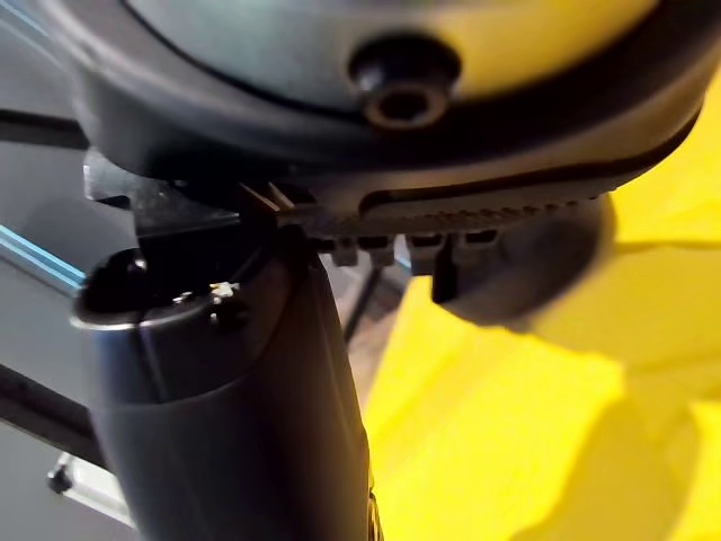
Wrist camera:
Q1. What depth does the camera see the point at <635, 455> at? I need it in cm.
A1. Looks like 12 cm.

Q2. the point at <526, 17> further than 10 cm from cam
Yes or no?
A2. No.

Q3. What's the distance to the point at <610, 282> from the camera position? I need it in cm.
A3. The camera is 16 cm from the point at <610, 282>.

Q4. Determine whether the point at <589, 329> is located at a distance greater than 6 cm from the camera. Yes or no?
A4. Yes.

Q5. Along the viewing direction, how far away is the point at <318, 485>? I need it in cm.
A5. 7 cm.

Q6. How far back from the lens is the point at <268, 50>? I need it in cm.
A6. The camera is 5 cm from the point at <268, 50>.

